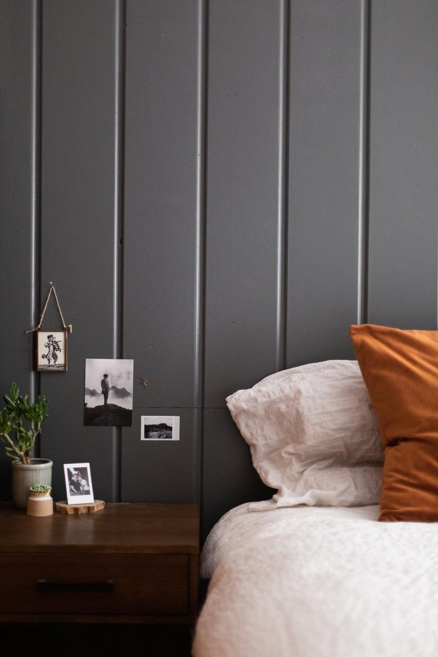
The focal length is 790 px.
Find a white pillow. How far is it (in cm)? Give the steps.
Position in the image: (313, 436)
Edges: (266, 378), (367, 503)
Size in pixels = sqrt((367 - 266)^2 + (503 - 378)^2) = 161 px
Actual size ≈ 33.7 cm
Distance = focal length * actual size / size in pixels = 790 * 33.7 / 161 = 165.4 cm
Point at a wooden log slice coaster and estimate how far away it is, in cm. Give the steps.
Position in the image: (80, 507)
Edges: (55, 507), (104, 505)
Size in pixels = sqrt((104 - 55)^2 + (507 - 505)^2) = 49 px
Actual size ≈ 10.3 cm
Distance = focal length * actual size / size in pixels = 790 * 10.3 / 49 = 166.1 cm
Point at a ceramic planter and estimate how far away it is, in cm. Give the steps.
Position in the image: (30, 478)
Edges: (13, 498), (46, 459)
Size in pixels = sqrt((46 - 13)^2 + (498 - 459)^2) = 51 px
Actual size ≈ 10.9 cm
Distance = focal length * actual size / size in pixels = 790 * 10.9 / 51 = 168.8 cm
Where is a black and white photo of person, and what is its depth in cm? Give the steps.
Position in the image: (108, 392)
Edges: (107, 425), (109, 359)
Size in pixels = sqrt((109 - 107)^2 + (425 - 359)^2) = 66 px
Actual size ≈ 15.0 cm
Distance = focal length * actual size / size in pixels = 790 * 15.0 / 66 = 179.5 cm
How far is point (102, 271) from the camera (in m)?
1.795
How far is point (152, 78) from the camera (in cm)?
179.9
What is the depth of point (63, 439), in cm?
178.1
